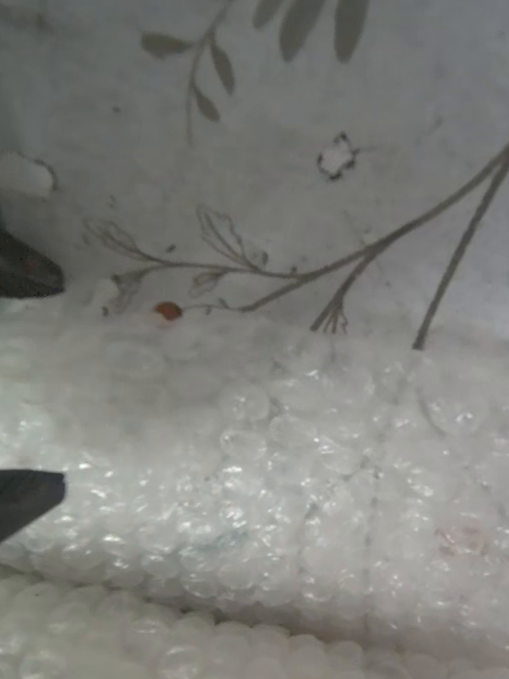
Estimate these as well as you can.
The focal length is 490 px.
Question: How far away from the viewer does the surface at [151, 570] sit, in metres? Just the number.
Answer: 0.126

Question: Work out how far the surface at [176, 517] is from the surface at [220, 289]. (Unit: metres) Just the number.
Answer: 0.058

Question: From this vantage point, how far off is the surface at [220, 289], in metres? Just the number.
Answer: 0.094

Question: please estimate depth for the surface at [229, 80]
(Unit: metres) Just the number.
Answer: 0.082

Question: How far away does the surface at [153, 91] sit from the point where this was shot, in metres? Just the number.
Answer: 0.085

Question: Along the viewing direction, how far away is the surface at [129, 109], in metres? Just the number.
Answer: 0.087

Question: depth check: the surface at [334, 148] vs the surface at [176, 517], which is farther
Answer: surface at [176, 517]

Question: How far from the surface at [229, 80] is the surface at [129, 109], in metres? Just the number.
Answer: 0.016

